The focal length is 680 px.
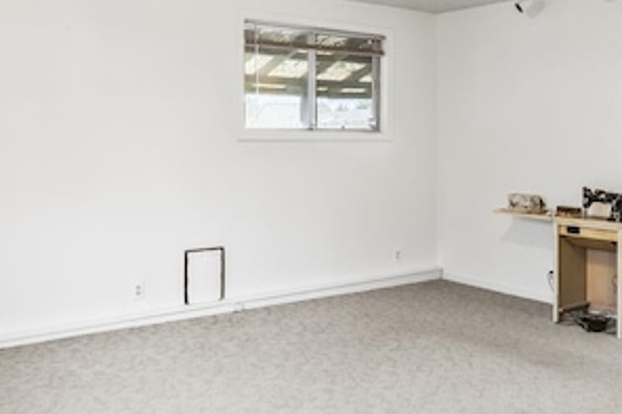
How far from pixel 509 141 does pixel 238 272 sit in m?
2.63

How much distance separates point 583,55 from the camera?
5362mm

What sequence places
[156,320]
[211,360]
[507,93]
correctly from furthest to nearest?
[507,93] → [156,320] → [211,360]

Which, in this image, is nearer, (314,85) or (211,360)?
(211,360)

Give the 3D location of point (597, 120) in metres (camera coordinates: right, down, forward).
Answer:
(2.24, -0.69, 5.32)

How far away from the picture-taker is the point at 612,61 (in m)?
5.18

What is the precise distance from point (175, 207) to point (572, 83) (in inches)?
130

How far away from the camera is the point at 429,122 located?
6548 mm

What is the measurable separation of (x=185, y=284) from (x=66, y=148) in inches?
53.0

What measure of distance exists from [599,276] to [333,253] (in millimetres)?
2140

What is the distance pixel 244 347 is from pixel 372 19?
3.21m

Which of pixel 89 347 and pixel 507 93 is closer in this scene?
pixel 89 347

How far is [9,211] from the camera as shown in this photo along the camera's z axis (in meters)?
4.37

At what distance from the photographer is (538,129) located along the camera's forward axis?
5736 mm

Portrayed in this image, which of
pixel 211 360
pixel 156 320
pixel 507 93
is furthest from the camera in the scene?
pixel 507 93

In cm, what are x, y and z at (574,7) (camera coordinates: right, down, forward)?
(212, -161, 537)

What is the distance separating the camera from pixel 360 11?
5.93m

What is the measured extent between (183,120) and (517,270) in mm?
3141

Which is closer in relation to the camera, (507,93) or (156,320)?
(156,320)

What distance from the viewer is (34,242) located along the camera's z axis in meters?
4.47

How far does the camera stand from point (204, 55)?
509cm

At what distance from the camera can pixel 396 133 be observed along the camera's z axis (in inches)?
248

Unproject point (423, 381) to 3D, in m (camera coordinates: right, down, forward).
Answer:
(0.61, 0.94, 3.83)
